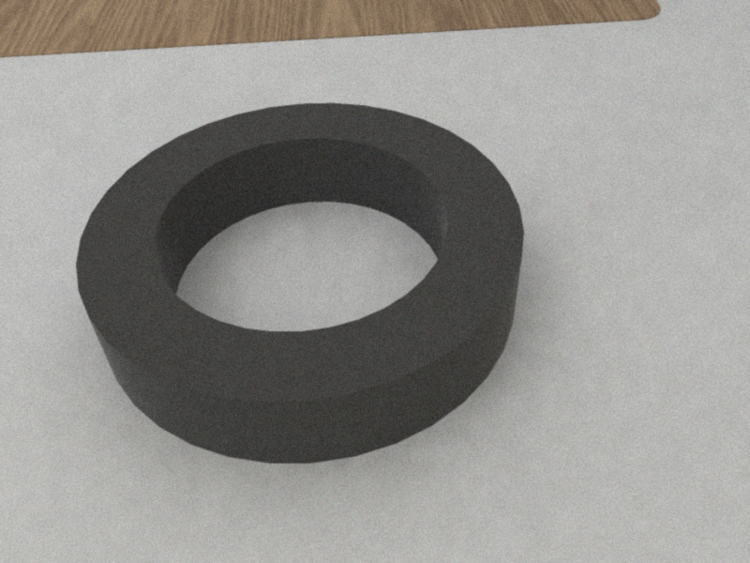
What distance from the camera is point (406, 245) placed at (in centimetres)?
22.9

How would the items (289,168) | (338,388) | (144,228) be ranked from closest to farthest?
(338,388)
(144,228)
(289,168)

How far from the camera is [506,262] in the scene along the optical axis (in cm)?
18.8

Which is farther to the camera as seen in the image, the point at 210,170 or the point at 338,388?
the point at 210,170

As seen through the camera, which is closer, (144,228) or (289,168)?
(144,228)

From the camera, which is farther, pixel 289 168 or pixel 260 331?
pixel 289 168

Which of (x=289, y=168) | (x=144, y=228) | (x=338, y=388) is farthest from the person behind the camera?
(x=289, y=168)

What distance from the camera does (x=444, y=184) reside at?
0.690 ft

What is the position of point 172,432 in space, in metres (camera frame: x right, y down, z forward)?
(-0.048, 0.036, 0.184)

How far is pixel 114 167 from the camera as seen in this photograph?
0.262 metres

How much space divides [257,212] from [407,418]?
9.5cm

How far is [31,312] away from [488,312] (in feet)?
0.420

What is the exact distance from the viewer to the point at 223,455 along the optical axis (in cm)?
18.0

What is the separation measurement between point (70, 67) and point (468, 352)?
8.83 inches

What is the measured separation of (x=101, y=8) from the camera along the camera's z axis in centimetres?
34.7

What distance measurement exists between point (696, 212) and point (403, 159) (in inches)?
3.63

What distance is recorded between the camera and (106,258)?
0.194m

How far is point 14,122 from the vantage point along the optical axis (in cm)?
28.4

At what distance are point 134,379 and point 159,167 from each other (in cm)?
7.1

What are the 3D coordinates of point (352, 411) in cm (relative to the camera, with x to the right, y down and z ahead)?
(-0.5, 2.8, 16.6)

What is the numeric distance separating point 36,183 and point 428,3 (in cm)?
18.3

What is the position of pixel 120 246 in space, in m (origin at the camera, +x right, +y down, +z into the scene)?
(-0.065, -0.009, 0.197)

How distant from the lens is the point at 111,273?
0.190 meters
